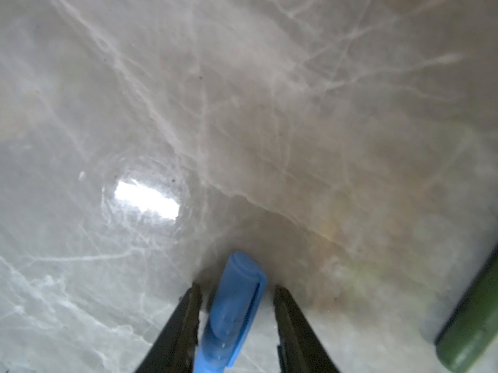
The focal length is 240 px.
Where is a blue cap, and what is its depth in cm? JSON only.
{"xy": [242, 285], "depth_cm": 8.5}
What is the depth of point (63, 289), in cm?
9.8
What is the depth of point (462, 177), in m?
0.08
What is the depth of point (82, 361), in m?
0.11
